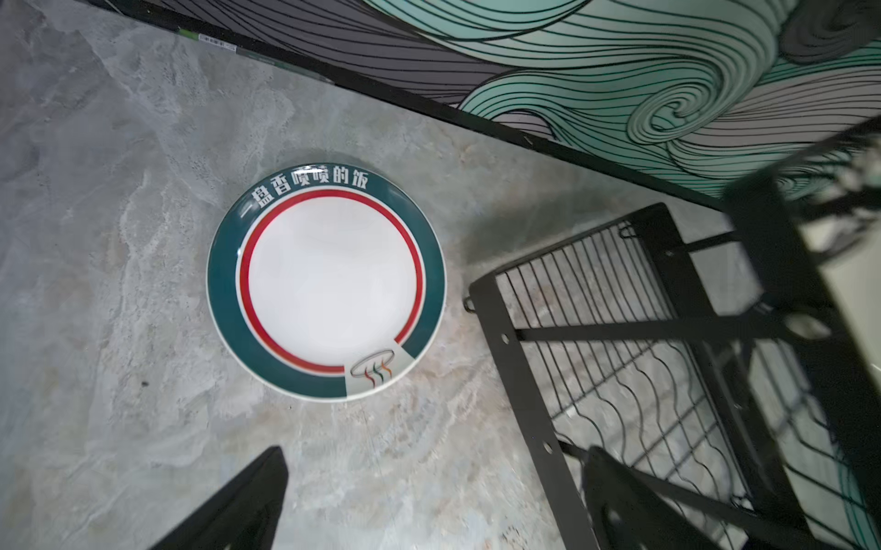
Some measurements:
the teal-rimmed plate at (329, 280) - width: 20.1cm
